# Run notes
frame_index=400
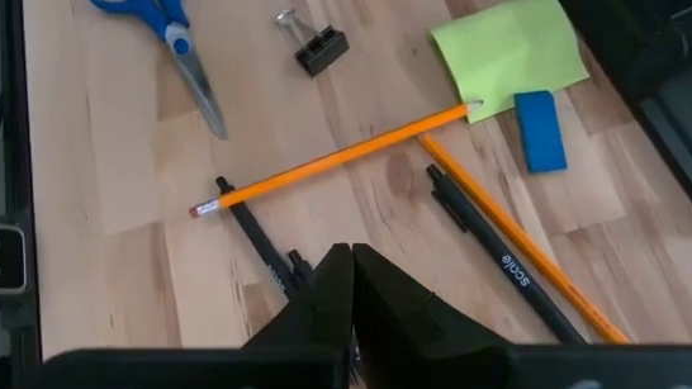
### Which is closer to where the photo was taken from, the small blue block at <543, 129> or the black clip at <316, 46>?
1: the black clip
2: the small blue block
2

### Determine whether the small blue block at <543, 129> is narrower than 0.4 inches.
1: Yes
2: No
2

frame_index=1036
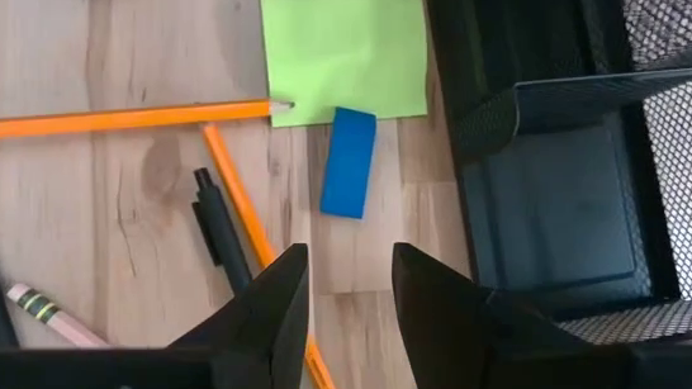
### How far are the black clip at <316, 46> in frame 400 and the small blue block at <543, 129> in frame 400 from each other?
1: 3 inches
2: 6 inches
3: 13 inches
2

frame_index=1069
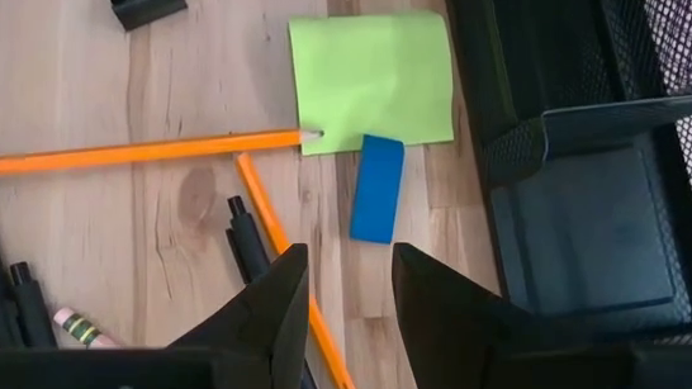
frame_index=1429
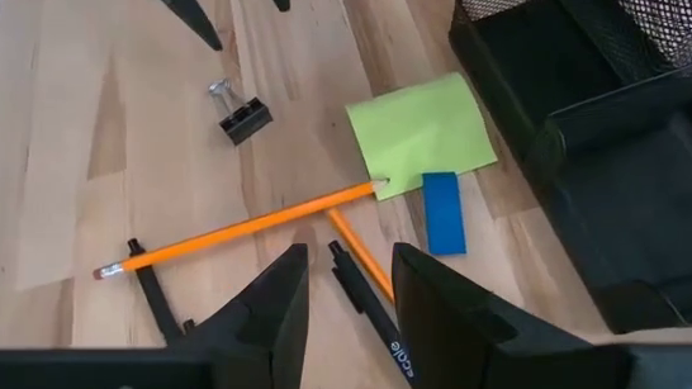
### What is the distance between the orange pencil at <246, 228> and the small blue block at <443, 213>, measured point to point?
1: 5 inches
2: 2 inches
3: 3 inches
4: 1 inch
1

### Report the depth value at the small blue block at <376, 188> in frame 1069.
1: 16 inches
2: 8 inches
2

